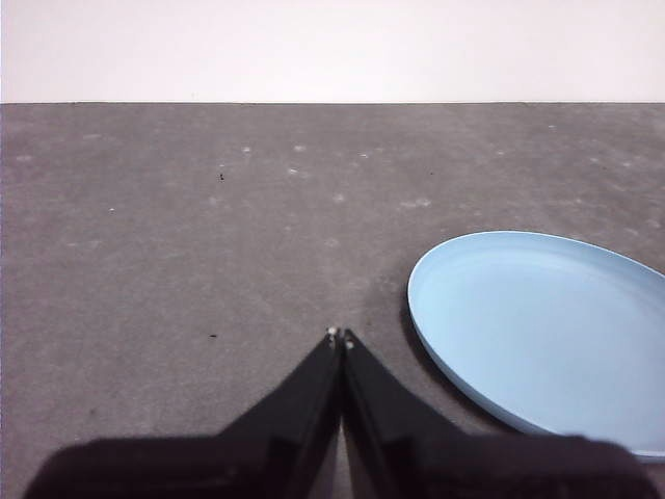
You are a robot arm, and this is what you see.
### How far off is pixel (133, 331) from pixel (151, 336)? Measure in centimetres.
1.3 cm.

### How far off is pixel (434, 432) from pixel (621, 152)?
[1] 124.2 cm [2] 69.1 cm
2

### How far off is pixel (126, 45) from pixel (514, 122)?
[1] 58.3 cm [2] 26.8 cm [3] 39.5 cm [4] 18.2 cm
1

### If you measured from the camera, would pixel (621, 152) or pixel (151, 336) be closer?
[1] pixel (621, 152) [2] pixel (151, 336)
2

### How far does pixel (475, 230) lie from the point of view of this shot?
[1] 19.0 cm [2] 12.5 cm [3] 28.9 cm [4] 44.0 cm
4

